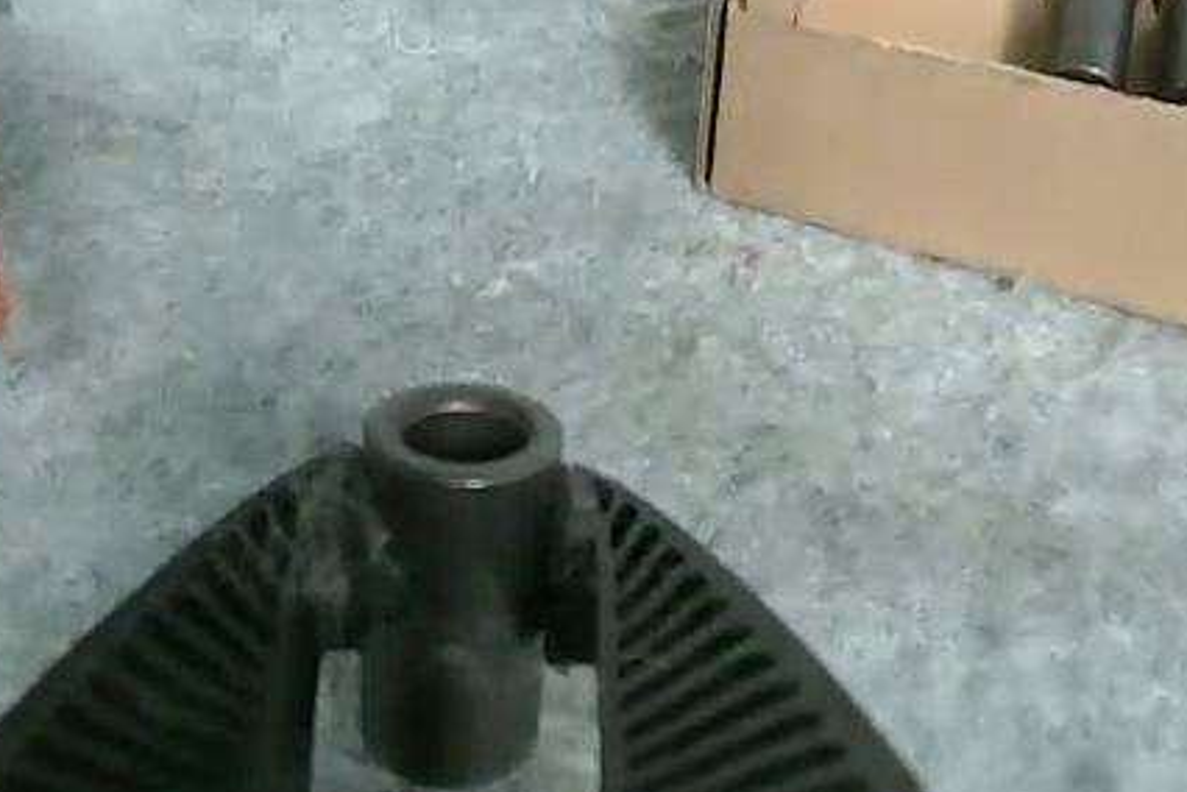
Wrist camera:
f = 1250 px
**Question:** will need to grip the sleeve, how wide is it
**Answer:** About 1.6 cm, judging by the image.

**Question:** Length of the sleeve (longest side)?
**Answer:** Looks like 3.8 cm.

